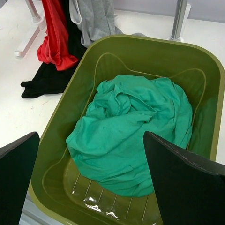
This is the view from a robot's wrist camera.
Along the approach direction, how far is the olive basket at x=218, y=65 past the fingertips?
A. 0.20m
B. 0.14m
A
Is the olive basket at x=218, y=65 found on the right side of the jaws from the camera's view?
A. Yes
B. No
A
